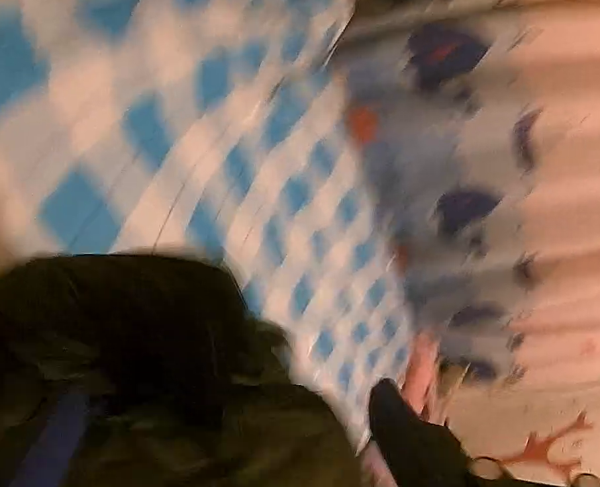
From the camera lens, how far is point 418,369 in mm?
1297

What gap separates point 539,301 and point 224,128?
4.304ft

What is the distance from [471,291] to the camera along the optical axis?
4.259 ft

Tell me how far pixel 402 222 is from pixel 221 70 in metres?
0.892

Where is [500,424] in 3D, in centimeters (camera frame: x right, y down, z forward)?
(101.4, 83.4, 167.8)

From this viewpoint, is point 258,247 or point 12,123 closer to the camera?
point 12,123

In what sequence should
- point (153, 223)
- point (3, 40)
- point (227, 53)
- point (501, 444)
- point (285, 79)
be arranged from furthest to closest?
1. point (501, 444)
2. point (285, 79)
3. point (227, 53)
4. point (153, 223)
5. point (3, 40)

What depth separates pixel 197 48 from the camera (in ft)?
1.067

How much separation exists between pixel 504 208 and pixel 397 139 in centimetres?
38.8

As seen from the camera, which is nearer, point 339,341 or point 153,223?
point 153,223

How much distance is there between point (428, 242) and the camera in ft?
3.967

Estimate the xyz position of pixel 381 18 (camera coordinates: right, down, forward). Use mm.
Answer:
(201, -501, 808)

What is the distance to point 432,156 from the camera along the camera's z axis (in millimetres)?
1020

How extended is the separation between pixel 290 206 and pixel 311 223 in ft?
0.218

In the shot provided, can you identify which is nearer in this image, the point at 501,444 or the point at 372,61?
the point at 372,61

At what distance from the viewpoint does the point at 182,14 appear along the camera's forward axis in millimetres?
288

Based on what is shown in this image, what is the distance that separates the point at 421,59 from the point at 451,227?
1.659 ft

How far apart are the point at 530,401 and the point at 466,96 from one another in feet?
5.058

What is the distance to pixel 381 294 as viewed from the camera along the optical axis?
0.901 m

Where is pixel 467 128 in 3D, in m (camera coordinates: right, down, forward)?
(0.431, -0.292, 0.949)

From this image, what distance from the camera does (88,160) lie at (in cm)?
21.0

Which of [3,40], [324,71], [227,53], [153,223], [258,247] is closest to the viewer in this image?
[3,40]

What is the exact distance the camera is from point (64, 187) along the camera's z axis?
0.189 m
